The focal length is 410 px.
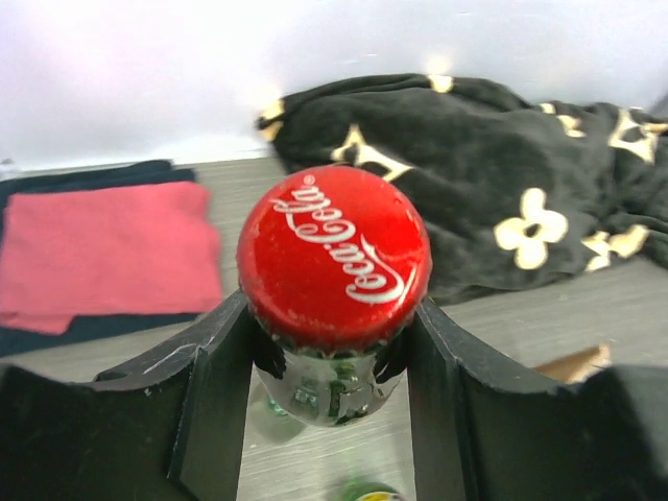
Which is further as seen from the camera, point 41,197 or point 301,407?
point 41,197

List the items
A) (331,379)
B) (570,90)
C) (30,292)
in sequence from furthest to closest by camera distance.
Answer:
(570,90)
(30,292)
(331,379)

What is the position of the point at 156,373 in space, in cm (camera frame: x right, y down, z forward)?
(-3.2, 2.2, 7.3)

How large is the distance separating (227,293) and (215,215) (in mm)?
124

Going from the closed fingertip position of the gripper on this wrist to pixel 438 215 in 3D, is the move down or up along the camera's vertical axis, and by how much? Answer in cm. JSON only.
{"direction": "up", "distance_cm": 6.3}

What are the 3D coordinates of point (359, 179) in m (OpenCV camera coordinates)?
(0.007, -0.020, 0.114)

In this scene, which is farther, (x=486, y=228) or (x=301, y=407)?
(x=486, y=228)

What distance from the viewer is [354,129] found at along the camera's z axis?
57.2cm

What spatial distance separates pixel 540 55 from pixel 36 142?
753 mm

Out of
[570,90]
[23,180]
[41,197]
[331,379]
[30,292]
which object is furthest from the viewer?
[570,90]

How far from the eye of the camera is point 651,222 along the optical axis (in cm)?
63.7

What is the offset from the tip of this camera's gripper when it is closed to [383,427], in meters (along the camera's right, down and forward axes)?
(0.063, 0.197, 0.350)

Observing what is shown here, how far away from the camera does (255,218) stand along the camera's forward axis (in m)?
0.108

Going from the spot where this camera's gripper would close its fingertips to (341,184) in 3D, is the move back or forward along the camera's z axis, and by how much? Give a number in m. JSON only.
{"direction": "back", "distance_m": 0.037}

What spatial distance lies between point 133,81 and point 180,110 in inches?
2.71

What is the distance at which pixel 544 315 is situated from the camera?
59.8 centimetres

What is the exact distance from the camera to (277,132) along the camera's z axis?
620 mm

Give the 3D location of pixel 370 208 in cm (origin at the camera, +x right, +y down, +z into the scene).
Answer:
(0.9, -1.2, 10.8)

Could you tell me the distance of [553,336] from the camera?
584 mm

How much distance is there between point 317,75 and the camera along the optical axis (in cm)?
57.1

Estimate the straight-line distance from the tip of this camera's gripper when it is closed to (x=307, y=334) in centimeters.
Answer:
5.6

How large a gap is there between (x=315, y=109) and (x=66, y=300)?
0.400 m

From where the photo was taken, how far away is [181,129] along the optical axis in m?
0.595

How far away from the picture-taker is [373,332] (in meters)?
0.094

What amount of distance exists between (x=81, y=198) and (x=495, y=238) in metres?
0.546

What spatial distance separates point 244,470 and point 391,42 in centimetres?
56.8

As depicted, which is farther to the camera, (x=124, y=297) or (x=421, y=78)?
(x=421, y=78)
